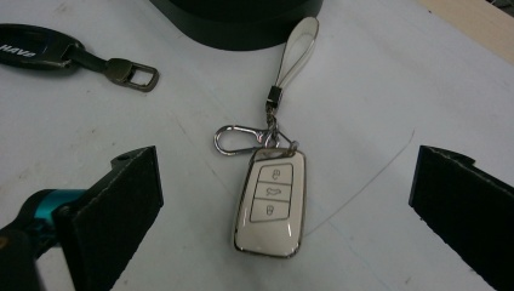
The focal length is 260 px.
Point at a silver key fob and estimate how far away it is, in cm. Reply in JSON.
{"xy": [268, 226], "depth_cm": 15.1}
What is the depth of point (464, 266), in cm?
15.8
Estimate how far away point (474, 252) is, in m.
0.07
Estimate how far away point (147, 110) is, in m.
0.20
